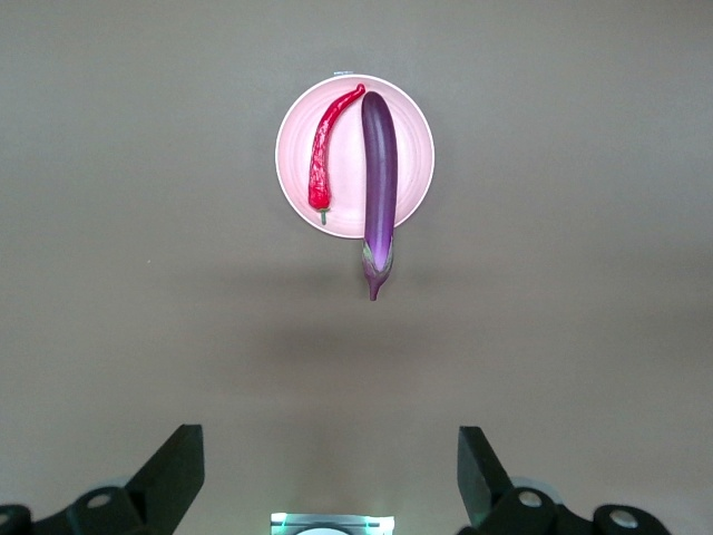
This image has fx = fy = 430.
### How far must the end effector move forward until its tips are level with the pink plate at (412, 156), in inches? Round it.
16

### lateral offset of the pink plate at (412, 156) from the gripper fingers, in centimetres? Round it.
8 right

